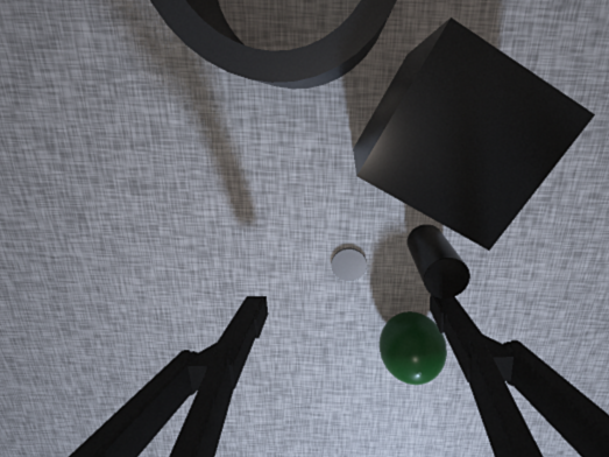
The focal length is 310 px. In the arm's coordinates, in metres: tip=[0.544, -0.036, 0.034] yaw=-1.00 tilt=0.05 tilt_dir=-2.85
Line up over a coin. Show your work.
Coin: pixel (348, 264)
Where the gripper would land: (348, 279)
Offset right in the picture ~ 0.001 m
Offset up in the picture ~ 0.011 m
Picture right, in the arm's axes = (cos(yaw), sin(yaw)) = (cos(-1.00), sin(-1.00)) = (0.540, -0.841)
Picture up, in the arm's axes = (-sin(yaw), cos(yaw)) = (0.841, 0.540)
Move = offset right * picture right + offset up * picture up = 0.001 * (0.540, -0.841) + 0.011 * (0.841, 0.540) = (0.010, 0.005) m
Target = tip + move = (0.544, -0.036) + (0.010, 0.005) = (0.554, -0.031) m
Distance to move = sqrt(0.010**2 + 0.005**2) = 0.011 m
Lined up before the move (within 0.02 m)? 0.011 < 0.02, so yes
